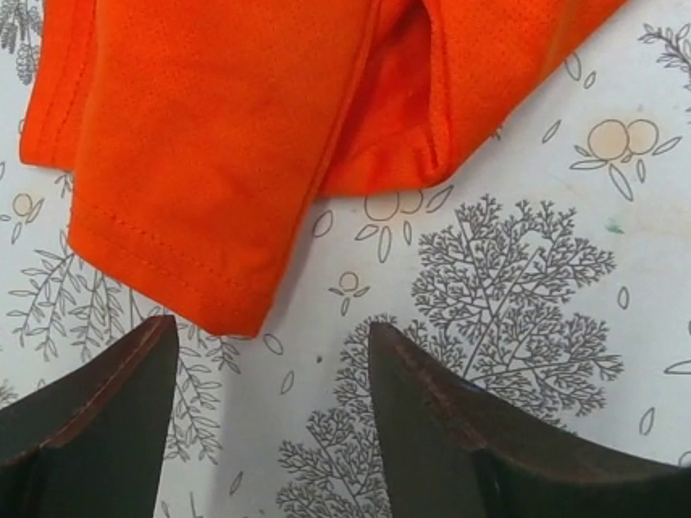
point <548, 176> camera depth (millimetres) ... 173
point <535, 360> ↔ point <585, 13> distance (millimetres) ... 88
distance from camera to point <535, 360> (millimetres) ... 177
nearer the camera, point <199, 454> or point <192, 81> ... point <192, 81>
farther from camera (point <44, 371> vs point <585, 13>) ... point <44, 371>
